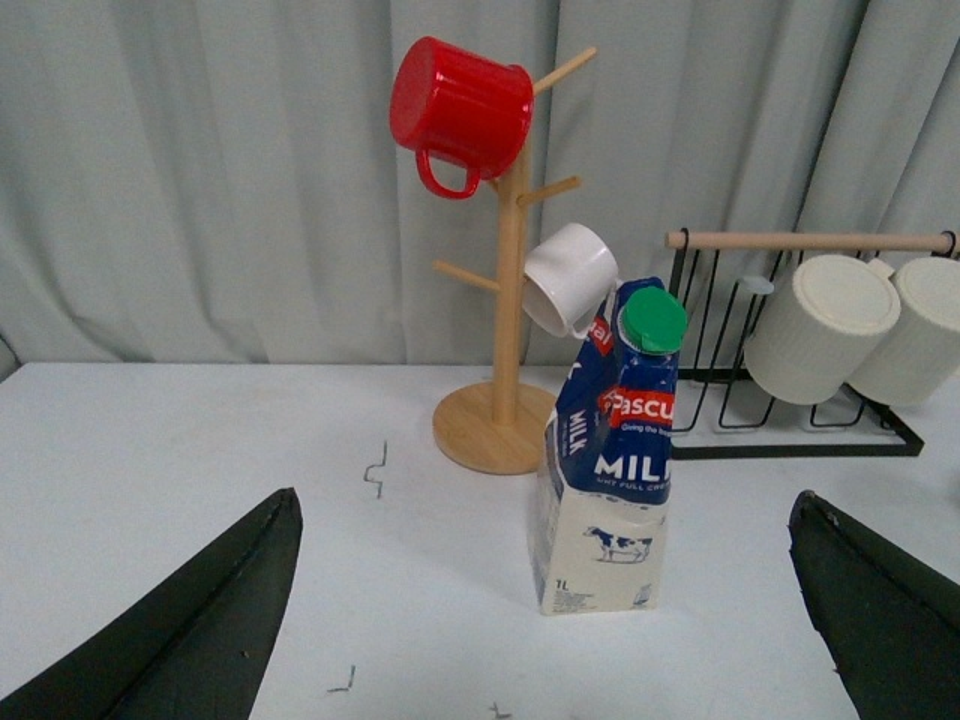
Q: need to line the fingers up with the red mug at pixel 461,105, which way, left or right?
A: left
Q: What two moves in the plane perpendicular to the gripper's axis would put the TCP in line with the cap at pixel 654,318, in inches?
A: The alignment correction needed for the cap at pixel 654,318 in the gripper's frame is 2.9 inches to the right and 2.0 inches down.
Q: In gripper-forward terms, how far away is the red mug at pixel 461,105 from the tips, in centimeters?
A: Still 30.1 centimeters.
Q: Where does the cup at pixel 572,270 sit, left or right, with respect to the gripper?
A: Right, that's it.
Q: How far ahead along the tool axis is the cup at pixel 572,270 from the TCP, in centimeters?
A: Roughly 36.2 centimeters ahead of the tips.
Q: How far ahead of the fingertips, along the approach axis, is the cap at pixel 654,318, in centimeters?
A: 17.9 centimeters in the pointing direction.
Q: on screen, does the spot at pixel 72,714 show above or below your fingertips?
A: The spot at pixel 72,714 appears below the fingertips in the image.
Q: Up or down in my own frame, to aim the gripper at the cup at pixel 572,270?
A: In the gripper's frame, the vertical direction toward the cup at pixel 572,270 is down.
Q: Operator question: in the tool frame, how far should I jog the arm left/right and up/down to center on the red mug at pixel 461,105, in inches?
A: Move the gripper 0.8 inches to the left and 1.1 inches up.
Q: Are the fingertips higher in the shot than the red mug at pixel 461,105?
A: No.
